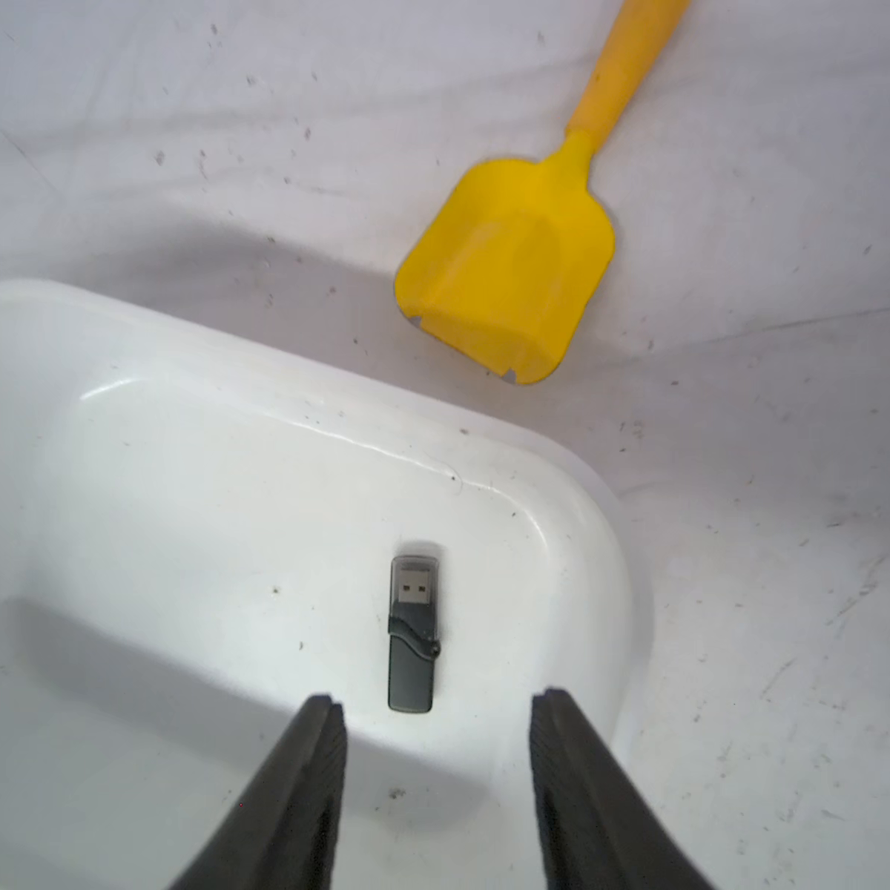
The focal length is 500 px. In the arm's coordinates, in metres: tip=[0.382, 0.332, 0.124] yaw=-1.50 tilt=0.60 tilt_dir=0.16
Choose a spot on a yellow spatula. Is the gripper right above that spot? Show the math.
Yellow spatula: pixel (503, 270)
Where the gripper would land: (451, 613)
Gap right in the image: about 0.020 m
Gap up in the image: about 0.123 m
Image right, in the arm's axes = (cos(yaw), sin(yaw)) = (cos(-1.50), sin(-1.50)) = (0.071, -0.997)
Image up, in the arm's axes = (-sin(yaw), cos(yaw)) = (0.997, 0.071)
Move = gap right * image right + gap up * image up = 0.020 * (0.071, -0.997) + 0.123 * (0.997, 0.071) = (0.124, -0.011) m
Goal = tip + move = (0.382, 0.332) + (0.124, -0.011) = (0.506, 0.321) m
Length of the move = sqrt(0.124^2 + (-0.011)^2) = 0.124 m
Lined up (within 0.02 m)? 0.124 >= 0.02, so no
